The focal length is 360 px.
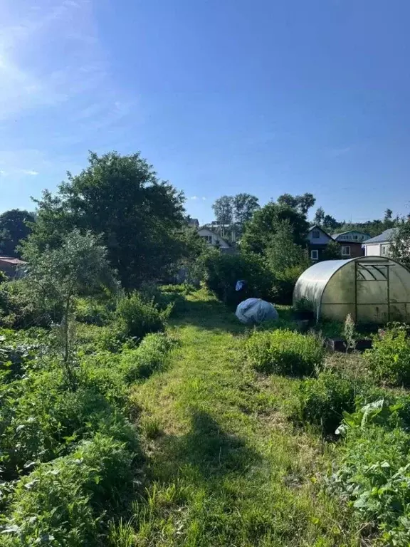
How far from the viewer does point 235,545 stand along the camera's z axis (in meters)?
2.45

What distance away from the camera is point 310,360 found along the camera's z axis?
633cm

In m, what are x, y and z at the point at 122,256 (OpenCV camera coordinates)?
(-3.97, -0.80, 17.03)

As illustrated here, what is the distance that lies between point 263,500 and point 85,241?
4212 millimetres

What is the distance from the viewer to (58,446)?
11.3 feet

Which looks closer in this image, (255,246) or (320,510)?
(320,510)

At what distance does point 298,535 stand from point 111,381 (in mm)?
3181

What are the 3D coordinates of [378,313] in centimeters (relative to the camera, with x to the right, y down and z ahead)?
(529, 123, 1085)

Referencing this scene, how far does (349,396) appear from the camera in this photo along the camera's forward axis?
14.4 ft

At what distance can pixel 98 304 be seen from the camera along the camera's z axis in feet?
38.7

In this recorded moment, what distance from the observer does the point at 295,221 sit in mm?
31625

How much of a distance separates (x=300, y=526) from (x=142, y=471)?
4.88 ft

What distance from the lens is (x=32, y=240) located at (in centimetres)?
1653

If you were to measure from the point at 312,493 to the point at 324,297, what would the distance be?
8.17m

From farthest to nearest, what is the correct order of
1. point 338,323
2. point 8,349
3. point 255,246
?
point 255,246
point 338,323
point 8,349

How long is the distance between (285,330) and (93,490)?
19.7 ft

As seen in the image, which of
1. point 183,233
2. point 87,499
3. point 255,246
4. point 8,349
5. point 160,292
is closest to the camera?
point 87,499

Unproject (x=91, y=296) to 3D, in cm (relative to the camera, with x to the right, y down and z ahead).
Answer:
(-196, 40, 612)

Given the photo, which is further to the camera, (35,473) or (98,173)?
(98,173)

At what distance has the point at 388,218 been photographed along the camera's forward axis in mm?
57094

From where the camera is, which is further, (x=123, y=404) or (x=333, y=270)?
(x=333, y=270)

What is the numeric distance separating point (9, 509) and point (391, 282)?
11.1 meters

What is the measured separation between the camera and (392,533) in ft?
7.04
